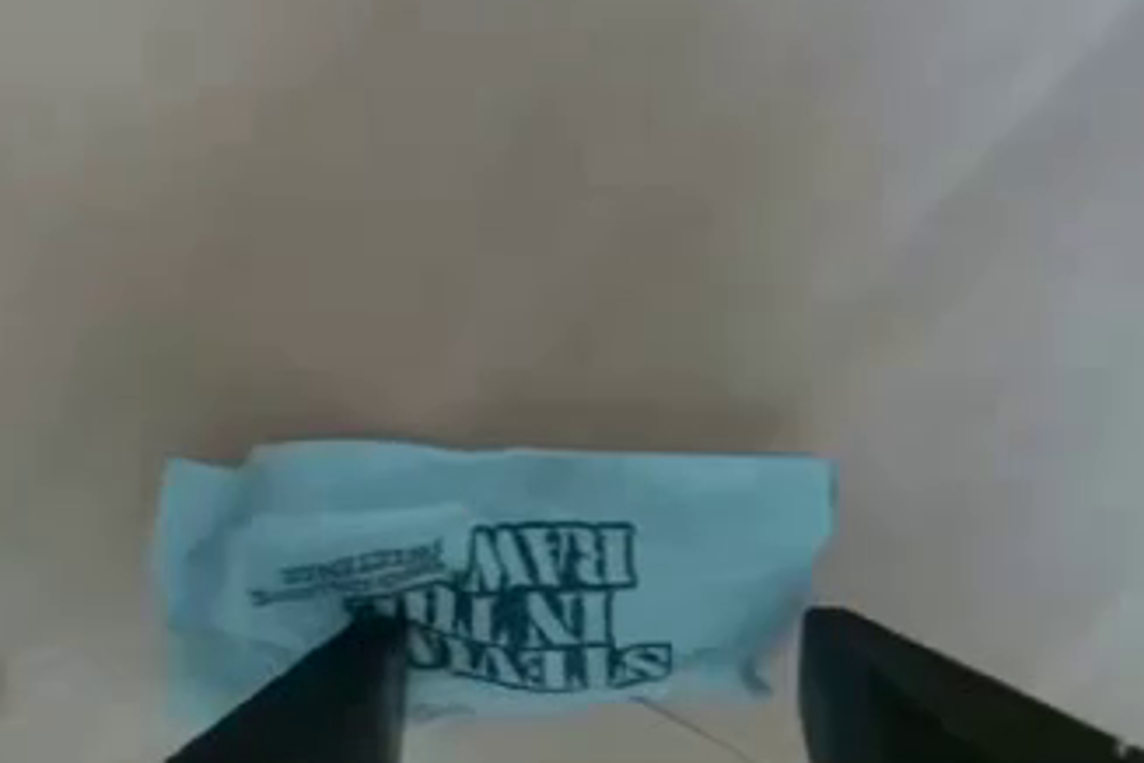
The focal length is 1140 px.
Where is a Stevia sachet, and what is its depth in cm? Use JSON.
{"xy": [484, 572], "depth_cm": 10.3}
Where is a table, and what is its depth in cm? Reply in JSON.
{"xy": [404, 124], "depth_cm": 8.5}
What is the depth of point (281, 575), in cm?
10.1
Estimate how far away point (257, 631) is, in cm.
10.5
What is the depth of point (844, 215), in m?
0.094
